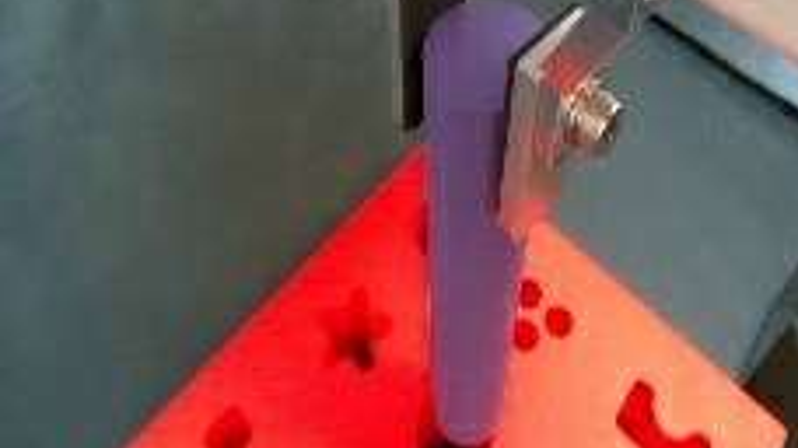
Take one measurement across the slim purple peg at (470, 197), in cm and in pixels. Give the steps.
True size ≈ 14.8 cm
Edge pixels: (456, 442), (483, 1)
Size in pixels = sqrt((483 - 456)^2 + (442 - 1)^2) = 442 px
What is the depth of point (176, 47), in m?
0.29
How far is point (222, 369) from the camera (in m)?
0.27
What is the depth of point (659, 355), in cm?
28.3
